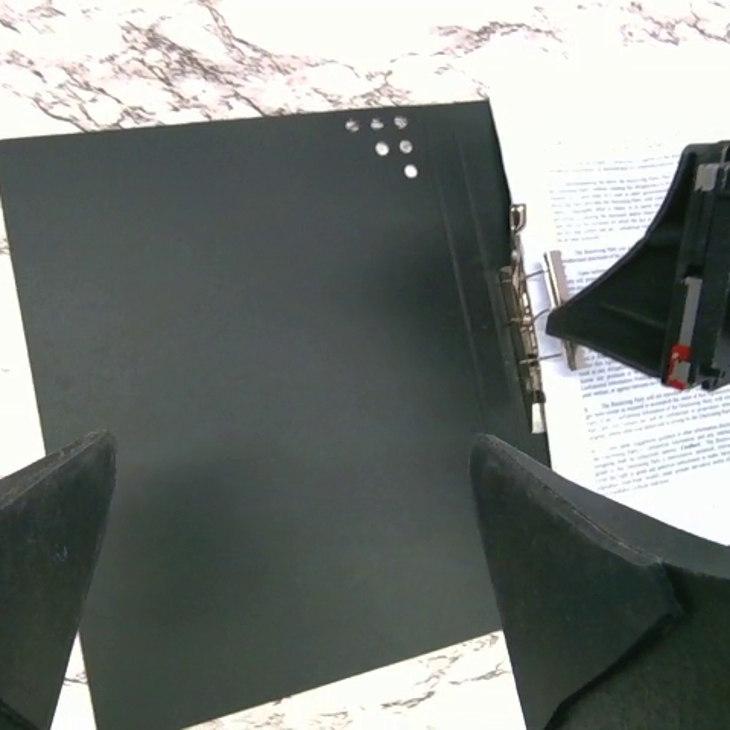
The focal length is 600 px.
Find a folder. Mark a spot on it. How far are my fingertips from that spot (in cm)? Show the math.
Where the fingertips would meet: pixel (291, 448), depth ≈ 14.9 cm
Folder: pixel (280, 303), depth ≈ 32.3 cm
Ahead = object depth - fingertip depth = 32.3 - 14.9 = 17.4 cm
Right of the fingertips ≈ -1.4 cm
Down from the fingertips ≈ -5.6 cm
Straight-line distance = √(ahead² + right² + down²) = √(17.4² + (-1.4)² + (-5.6)²) = 18.3 cm
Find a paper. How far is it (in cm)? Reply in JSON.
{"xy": [700, 460], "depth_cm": 37.6}
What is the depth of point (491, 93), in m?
0.363
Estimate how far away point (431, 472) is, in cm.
33.4
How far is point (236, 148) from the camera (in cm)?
32.4
